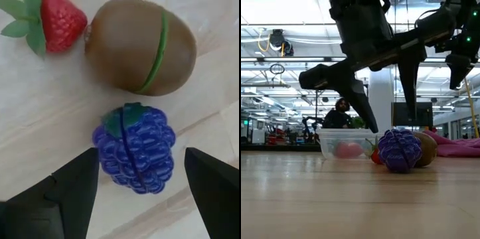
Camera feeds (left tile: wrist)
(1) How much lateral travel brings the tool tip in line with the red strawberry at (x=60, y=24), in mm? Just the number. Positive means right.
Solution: -44
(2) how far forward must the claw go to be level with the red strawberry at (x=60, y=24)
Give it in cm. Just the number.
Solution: 2.5
